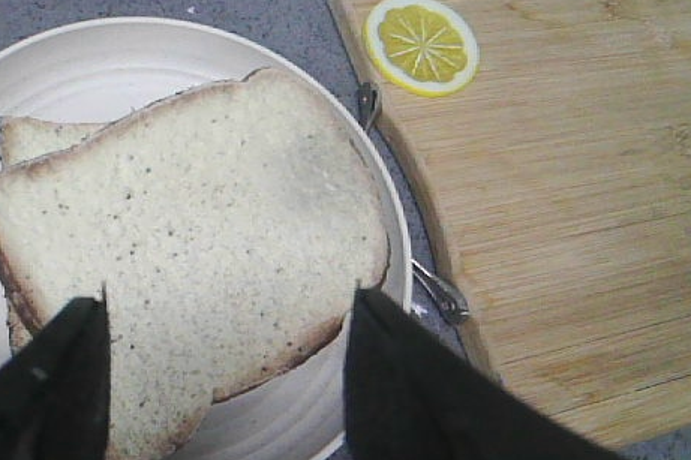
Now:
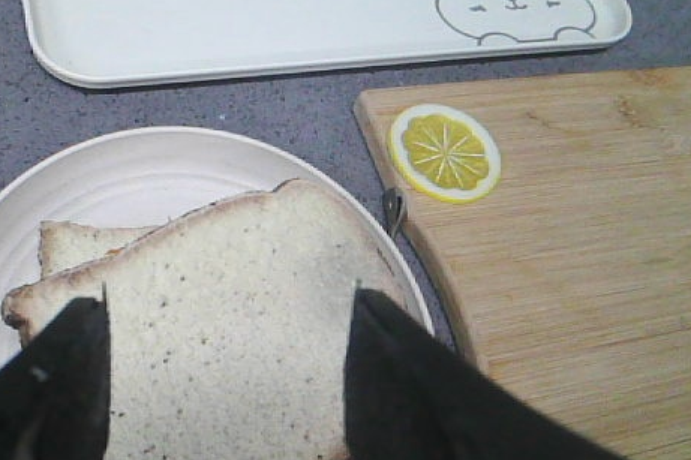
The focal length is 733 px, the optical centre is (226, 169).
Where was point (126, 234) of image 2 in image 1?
[90, 128]
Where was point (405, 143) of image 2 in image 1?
[381, 35]
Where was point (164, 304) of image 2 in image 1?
[128, 197]
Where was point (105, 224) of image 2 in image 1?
[68, 119]
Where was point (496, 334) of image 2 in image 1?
[469, 225]
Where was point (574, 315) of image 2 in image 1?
[547, 206]
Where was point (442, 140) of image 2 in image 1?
[420, 32]
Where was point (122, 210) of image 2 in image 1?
[86, 106]
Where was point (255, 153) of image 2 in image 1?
[224, 45]
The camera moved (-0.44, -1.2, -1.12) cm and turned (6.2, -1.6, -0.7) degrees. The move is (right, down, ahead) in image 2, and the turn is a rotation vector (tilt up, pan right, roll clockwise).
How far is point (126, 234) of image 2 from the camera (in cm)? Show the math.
Same point in image 1: (90, 128)
Lens distortion: small
With the camera's turn undone = (90, 128) rotated by (-6.2, 1.6, 0.7) degrees = (111, 206)
Disparity in y = 206 - 234 = -28 px
Pixels from centre = 206 - 169 = 37 px
Depth = (focal length * move down - pixels from centre * move ahead) / disparity = (733 * (-1.2) - 37 * (-1.12)) / (-28) = (-879.6 - (-41.44)) / (-28) = -838.16 / (-28) = 29.9 cm
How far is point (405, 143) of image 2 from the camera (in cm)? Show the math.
Same point in image 1: (381, 35)
Lens distortion: small
With the camera's turn undone = (381, 35) rotated by (-6.2, 1.6, 0.7) degrees = (401, 117)
Disparity in y = 117 - 143 = -26 px
Pixels from centre = 117 - 169 = -52 px
Depth = (focal length * move down - pixels from centre * move ahead) / disparity = (733 * (-1.2) - (-52) * (-1.12)) / (-26) = (-879.6 - 58.24) / (-26) = -937.84 / (-26) = 36.1 cm
